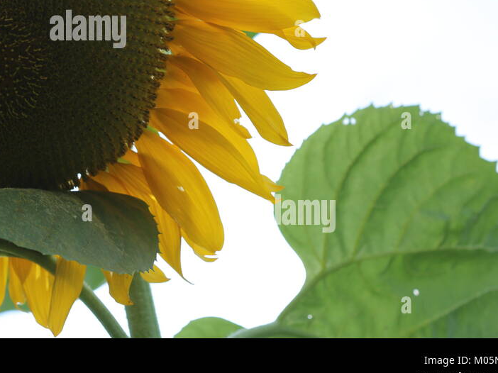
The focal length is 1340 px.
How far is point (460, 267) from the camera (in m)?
0.690
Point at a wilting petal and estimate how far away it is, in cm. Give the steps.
Pixel: (236, 55)
Opposite edges: (176, 28), (301, 85)
Apparent span = sqrt((301 - 176)^2 + (85 - 28)^2) = 137 px
True span: about 6.5 cm
Distance = focal length * true span / apparent span = 1340 * 6.5 / 137 = 63.6 cm
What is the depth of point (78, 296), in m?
0.636
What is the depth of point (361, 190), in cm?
73.4
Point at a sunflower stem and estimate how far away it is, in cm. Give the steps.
Pixel: (142, 310)
Opposite edges: (137, 272), (145, 337)
Apparent span = sqrt((145 - 137)^2 + (337 - 272)^2) = 65 px
True span: about 3.1 cm
Distance = focal length * true span / apparent span = 1340 * 3.1 / 65 = 63.9 cm
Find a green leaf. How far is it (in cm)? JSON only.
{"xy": [30, 217], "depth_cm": 54.0}
